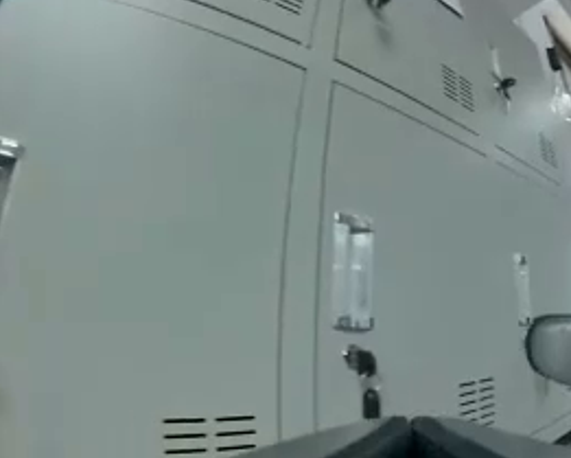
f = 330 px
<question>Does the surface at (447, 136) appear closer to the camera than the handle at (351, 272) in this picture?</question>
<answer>No.</answer>
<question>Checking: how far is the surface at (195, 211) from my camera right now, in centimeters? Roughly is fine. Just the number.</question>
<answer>26</answer>
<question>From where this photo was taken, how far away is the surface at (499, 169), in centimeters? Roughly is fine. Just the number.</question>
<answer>42</answer>
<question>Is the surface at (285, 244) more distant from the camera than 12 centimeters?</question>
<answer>Yes.</answer>
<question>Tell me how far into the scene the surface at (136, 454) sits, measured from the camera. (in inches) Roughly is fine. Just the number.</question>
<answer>8</answer>
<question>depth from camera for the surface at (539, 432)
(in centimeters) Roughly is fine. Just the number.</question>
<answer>32</answer>
